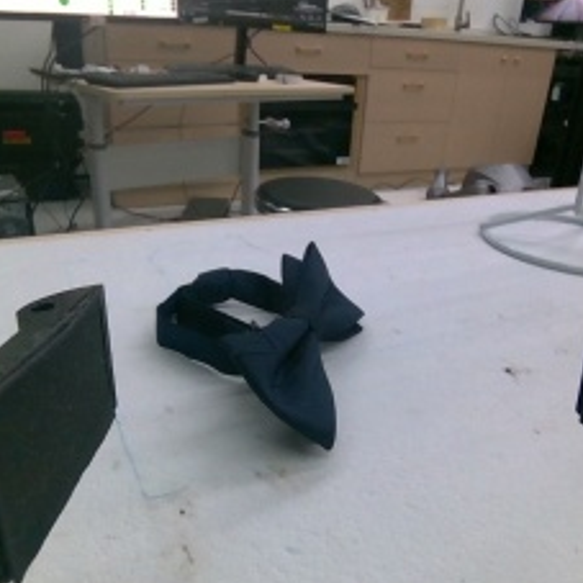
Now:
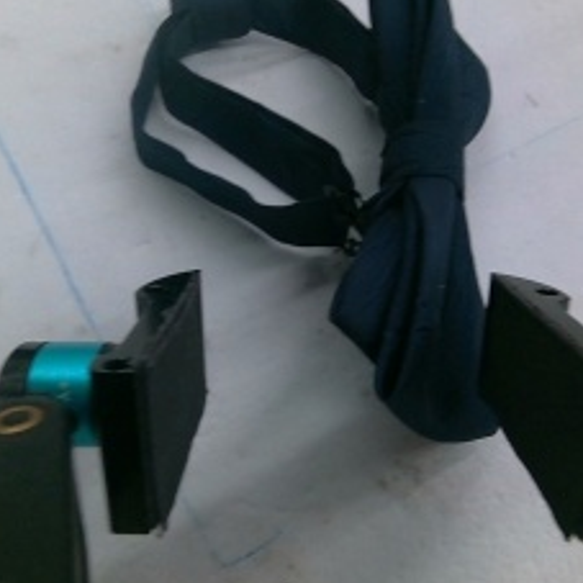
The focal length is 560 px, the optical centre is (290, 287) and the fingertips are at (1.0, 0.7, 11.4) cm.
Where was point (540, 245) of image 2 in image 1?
[390, 386]
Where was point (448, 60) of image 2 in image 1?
[315, 284]
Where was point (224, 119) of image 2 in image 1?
[203, 320]
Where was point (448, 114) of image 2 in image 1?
[312, 300]
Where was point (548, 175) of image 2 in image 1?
[401, 359]
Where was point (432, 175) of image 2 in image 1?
[295, 318]
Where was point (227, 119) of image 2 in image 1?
[204, 320]
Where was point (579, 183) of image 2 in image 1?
[422, 363]
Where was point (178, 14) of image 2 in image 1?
[191, 283]
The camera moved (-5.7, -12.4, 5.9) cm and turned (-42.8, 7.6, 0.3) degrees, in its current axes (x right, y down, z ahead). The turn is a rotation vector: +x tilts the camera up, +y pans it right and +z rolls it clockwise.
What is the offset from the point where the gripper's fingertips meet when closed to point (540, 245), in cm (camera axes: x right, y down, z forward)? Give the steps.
Same point in image 1: (390, 386)
Lens distortion: small
Without the rotation = (390, 386) rotated by (42.8, -7.6, -0.3) degrees = (321, -73)
Parallax in y = -73 - 245 = -318 px
Pixels from centre = -73 - 287 = -360 px
Depth = (focal length · move down - pixels from centre · move ahead) / parallax = (560 · (-12.4) - (-360) · 5.9) / (-318) = (-6944 - (-2124)) / (-318) = -4820 / (-318) = 15.2 cm
Right of the camera = (x - centre x) · depth / focal length = (540 - 290) · 15.2 / 560 = 6.8 cm
Down from the camera = (y - centre y) · depth / focal length = (245 - 287) · 15.2 / 560 = -1.1 cm
From the fingertips = (right, down, depth) - fingertips = (6.8, -1.1, 15.2) - (1.0, 0.7, 11.4) = (5.8, -1.8, 3.8) cm
Between the fingers? no
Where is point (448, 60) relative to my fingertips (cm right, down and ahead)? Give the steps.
Same point in image 1: (315, 284)
Lens distortion: small
Without the rotation = (315, 284) rotated by (42.8, -7.6, -0.3) degrees = (230, -239)
Parallax in y = -239 - 60 = -299 px
Pixels from centre = -239 - 287 = -526 px
Depth = (focal length · move down - pixels from centre · move ahead) / parallax = (560 · (-12.4) - (-526) · 5.9) / (-299) = (-6944 - (-3103.4)) / (-299) = -3840.6 / (-299) = 12.8 cm
Right of the camera = (x - centre x) · depth / focal length = (448 - 290) · 12.8 / 560 = 3.6 cm
Down from the camera = (y - centre y) · depth / focal length = (60 - 287) · 12.8 / 560 = -5.2 cm
From the fingertips = (right, down, depth) - fingertips = (3.6, -5.2, 12.8) - (1.0, 0.7, 11.4) = (2.6, -5.9, 1.4) cm
Between the fingers? no
